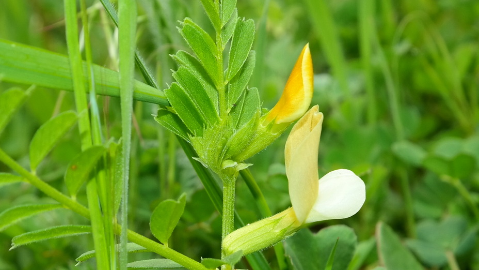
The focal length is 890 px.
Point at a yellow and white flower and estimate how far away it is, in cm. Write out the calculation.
Position in the image: (303, 192)
Edges: (245, 254), (322, 115)
Size in the image = √((322 − 245)² + (254 − 115)²) = 159 px
True size ≈ 2.8 cm
Depth = focal length × true size ÷ size in the image = 890 × 2.8 ÷ 159 = 15.7 cm
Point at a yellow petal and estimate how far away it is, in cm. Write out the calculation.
Position in the image: (303, 162)
Edges: (299, 222), (311, 107)
Size in the image = √((311 − 299)² + (222 − 107)²) = 116 px
True size ≈ 2.0 cm
Depth = focal length × true size ÷ size in the image = 890 × 2.0 ÷ 116 = 15.3 cm
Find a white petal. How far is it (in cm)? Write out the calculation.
Position in the image: (337, 196)
Edges: (306, 222), (359, 177)
Size in the image = √((359 − 306)² + (222 − 177)²) = 70 px
True size ≈ 1.2 cm
Depth = focal length × true size ÷ size in the image = 890 × 1.2 ÷ 70 = 15.3 cm
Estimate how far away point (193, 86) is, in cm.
16.4
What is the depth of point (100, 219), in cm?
15.8
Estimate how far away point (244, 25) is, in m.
0.169
